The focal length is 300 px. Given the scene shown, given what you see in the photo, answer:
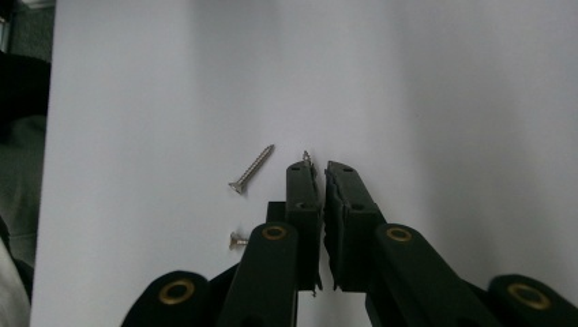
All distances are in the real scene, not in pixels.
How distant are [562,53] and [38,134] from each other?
12.86 inches

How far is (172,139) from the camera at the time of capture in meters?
0.129

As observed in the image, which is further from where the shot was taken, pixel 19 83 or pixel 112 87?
pixel 19 83

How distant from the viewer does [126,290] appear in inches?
4.53

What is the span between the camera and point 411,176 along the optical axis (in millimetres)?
115

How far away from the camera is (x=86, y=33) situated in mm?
148

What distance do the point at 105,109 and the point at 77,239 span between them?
0.191ft

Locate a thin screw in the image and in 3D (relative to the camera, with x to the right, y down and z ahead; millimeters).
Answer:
(307, 156), at (8, -3, 120)

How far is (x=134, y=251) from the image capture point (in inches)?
4.68

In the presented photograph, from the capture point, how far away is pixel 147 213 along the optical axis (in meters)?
0.122

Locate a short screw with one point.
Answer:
[239, 239]

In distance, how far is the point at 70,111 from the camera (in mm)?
138

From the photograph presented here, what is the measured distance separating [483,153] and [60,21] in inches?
8.20

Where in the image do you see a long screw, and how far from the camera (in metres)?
(251,169), 0.122 metres

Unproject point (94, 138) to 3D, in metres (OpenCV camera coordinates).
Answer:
(-0.087, -0.012, 0.133)

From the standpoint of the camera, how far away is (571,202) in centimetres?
10.7

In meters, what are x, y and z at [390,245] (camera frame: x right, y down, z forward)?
(0.022, 0.017, 0.062)

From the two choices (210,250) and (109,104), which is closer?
(210,250)

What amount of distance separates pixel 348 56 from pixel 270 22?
0.041 metres
